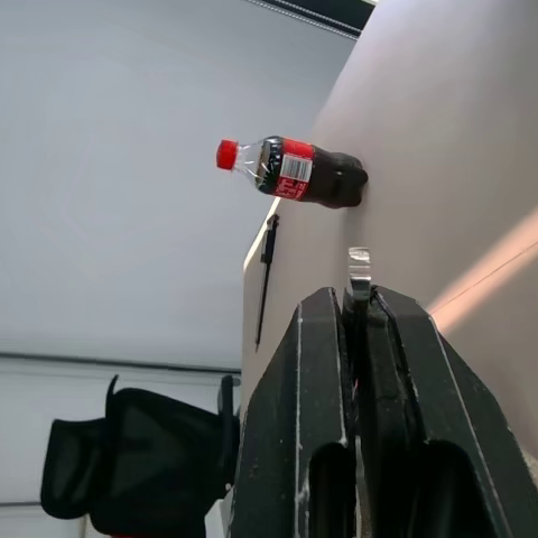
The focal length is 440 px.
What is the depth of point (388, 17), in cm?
44.9
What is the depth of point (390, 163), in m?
0.402
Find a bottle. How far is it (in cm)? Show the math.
Location: (283, 167)
Endpoints: (217, 151), (362, 187)
Apparent span = √((362 − 217)² + (187 − 151)²) = 149 px
True span ≈ 14.5 cm
Depth = focal length × true span / apparent span = 440 × 14.5 / 149 = 42.8 cm
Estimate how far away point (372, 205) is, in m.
0.425
